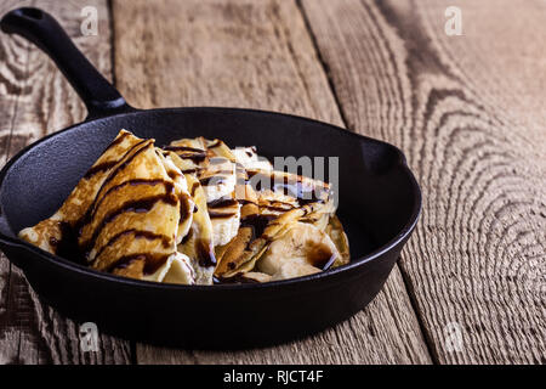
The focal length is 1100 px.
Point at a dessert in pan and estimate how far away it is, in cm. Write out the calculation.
Location: (194, 215)
Opposite edges: (22, 230), (340, 225)
Span in the image = √((340 − 22)² + (230 − 225)²) = 318 px
Physical span ≈ 15.9 cm
Depth = focal length × physical span / span in the image = 1100 × 15.9 / 318 = 55.0 cm
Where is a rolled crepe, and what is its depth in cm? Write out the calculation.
Location: (125, 215)
Opposite edges: (23, 238), (189, 197)
Span in the image = √((189 − 23)² + (238 − 197)²) = 171 px
Physical span ≈ 8.3 cm
Depth = focal length × physical span / span in the image = 1100 × 8.3 / 171 = 53.4 cm
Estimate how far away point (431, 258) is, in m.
0.62
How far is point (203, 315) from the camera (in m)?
0.49
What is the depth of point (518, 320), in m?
0.57
